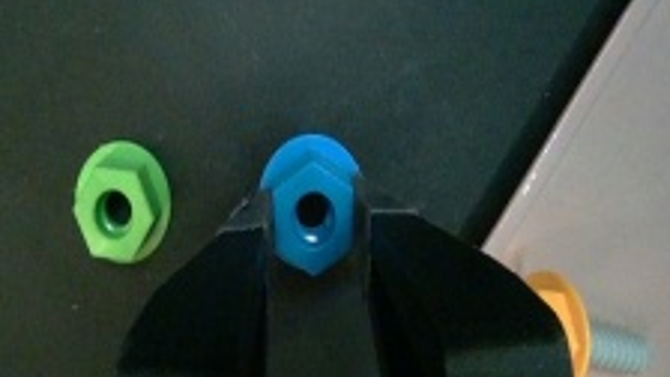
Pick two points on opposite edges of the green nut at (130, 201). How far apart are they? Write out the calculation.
Actual span ~ 3.1 cm
Edges: (76, 201), (168, 201)
Span in the image = 168 - 76 = 92 px
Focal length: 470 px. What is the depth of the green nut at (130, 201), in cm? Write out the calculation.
Distance from the camera = focal length * actual span / span in the image = 470 * 3.1 / 92 = 15.8 cm
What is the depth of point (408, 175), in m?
0.175
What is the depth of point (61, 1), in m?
0.166
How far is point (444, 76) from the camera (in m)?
0.173
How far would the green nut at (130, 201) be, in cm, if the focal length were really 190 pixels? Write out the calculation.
Distance from the camera = focal length * actual span / span in the image = 190 * 3.1 / 92 = 6.4 cm
